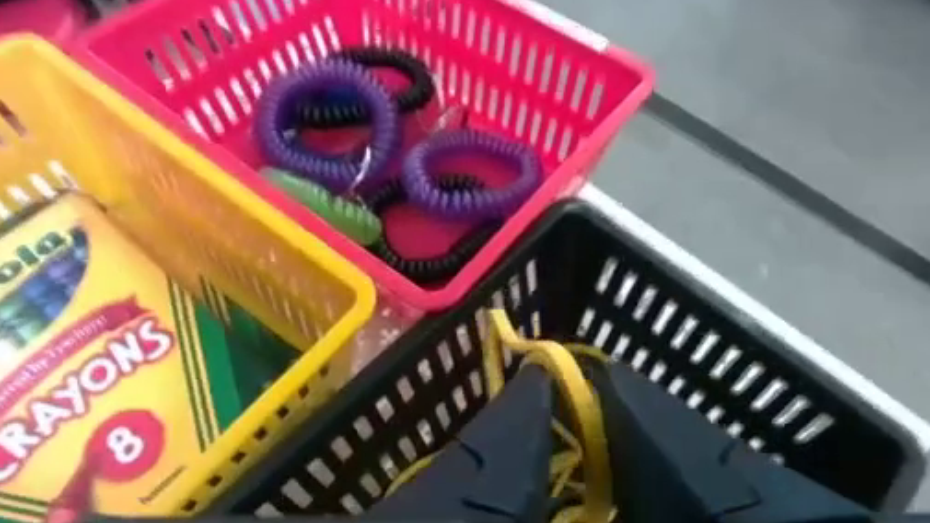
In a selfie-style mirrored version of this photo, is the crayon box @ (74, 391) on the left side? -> no
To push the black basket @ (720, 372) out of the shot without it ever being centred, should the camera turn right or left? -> left
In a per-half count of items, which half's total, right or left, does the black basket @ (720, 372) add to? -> right
